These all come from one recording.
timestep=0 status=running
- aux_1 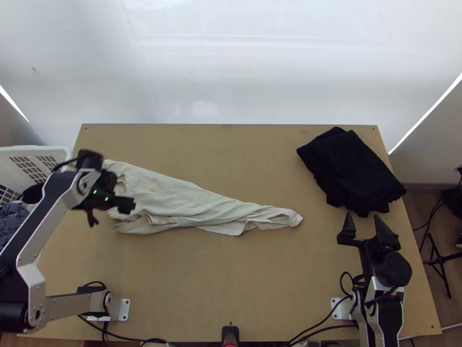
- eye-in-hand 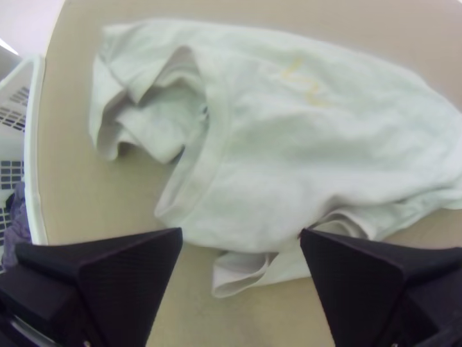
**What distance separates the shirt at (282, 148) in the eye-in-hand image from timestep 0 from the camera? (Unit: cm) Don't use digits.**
seventeen centimetres

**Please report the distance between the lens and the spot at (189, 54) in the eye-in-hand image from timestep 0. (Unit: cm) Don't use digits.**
fifteen centimetres

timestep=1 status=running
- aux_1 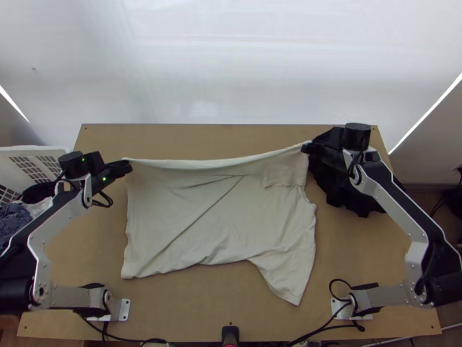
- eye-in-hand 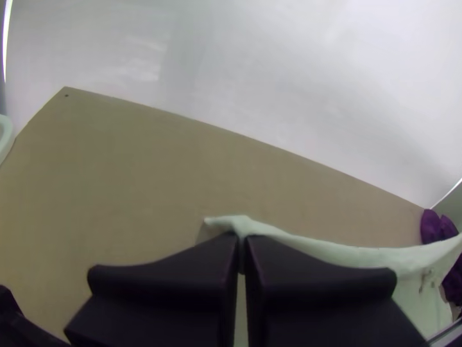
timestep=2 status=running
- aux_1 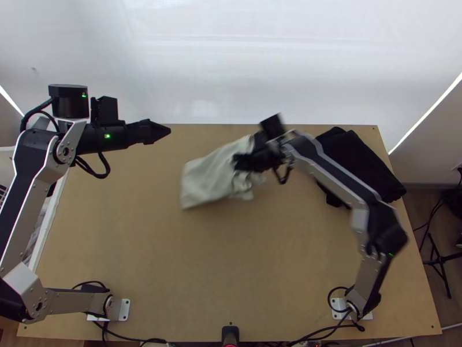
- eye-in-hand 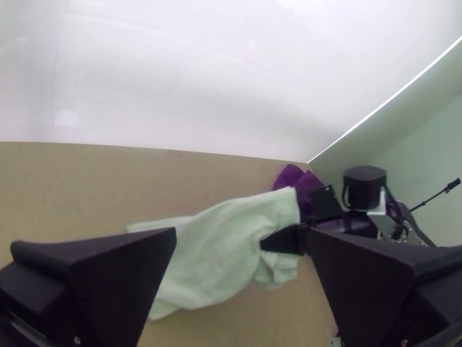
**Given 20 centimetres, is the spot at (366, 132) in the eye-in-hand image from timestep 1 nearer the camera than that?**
no

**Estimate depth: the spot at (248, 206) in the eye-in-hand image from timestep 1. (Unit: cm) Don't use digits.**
twenty-seven centimetres

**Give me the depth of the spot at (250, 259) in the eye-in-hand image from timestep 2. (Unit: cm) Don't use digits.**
thirty-one centimetres

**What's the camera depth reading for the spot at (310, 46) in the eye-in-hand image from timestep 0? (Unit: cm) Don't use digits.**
nineteen centimetres

